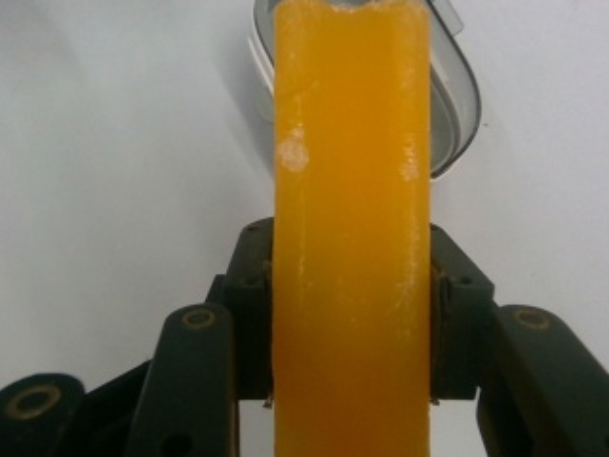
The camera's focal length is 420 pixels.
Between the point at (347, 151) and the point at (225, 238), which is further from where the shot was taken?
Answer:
point at (225, 238)
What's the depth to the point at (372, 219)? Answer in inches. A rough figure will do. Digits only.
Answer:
3
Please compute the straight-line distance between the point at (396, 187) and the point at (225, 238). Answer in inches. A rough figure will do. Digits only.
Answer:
6
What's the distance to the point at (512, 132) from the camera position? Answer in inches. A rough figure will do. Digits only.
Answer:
10
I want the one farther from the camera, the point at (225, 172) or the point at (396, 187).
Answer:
point at (225, 172)
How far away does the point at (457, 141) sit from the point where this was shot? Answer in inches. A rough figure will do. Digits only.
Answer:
8
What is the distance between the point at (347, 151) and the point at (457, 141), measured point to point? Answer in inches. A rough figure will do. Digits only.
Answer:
5
